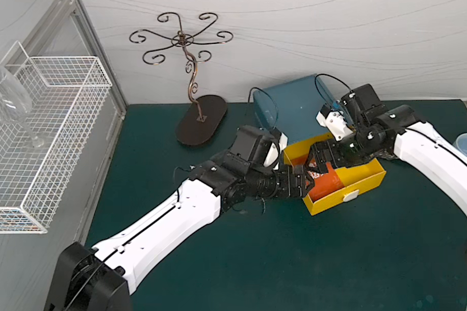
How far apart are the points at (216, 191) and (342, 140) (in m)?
0.323
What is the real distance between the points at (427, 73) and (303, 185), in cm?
68.0
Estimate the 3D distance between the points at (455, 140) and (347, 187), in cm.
43.7
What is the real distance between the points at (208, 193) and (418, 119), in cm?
36.9
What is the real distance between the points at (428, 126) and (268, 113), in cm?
40.6
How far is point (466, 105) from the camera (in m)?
1.257
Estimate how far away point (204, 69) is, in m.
1.176
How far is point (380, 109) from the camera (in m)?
0.703
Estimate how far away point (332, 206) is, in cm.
83.5
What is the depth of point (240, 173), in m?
0.642
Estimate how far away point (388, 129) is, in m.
0.624
